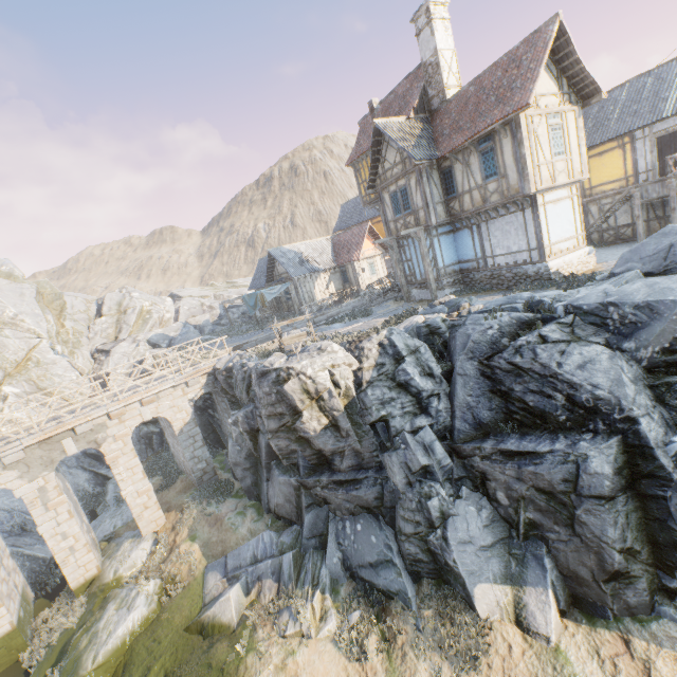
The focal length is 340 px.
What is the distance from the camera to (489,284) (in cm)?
1759

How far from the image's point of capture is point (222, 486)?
59.4ft

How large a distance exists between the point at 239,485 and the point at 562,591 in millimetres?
14531

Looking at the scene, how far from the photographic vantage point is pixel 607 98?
67.2 ft

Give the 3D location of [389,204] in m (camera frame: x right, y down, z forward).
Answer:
(3.04, -7.92, 20.05)

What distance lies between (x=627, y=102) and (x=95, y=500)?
4153 cm

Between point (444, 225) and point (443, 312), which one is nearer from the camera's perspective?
point (443, 312)

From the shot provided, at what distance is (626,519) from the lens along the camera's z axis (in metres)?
8.91

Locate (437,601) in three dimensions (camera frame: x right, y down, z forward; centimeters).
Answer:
(303, 806, 1038)

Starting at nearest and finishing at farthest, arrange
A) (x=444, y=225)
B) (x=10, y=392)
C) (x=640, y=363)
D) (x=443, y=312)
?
(x=640, y=363)
(x=443, y=312)
(x=444, y=225)
(x=10, y=392)

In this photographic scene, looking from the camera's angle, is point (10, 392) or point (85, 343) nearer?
point (10, 392)

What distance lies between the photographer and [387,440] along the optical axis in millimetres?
11812

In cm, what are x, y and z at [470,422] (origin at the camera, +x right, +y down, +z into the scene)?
(442, 282, 1135)

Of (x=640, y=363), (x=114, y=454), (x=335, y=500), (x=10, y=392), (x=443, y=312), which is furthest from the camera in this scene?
(x=10, y=392)

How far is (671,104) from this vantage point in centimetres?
1686

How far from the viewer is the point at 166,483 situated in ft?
65.5

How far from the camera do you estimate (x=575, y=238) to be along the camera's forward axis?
51.4 feet

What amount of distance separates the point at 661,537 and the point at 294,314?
26868 mm

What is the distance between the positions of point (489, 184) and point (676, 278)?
8022 mm

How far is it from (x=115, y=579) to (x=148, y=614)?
359cm

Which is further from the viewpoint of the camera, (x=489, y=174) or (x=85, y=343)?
(x=85, y=343)

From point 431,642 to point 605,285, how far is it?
12259 mm

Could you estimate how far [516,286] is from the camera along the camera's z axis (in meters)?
16.2
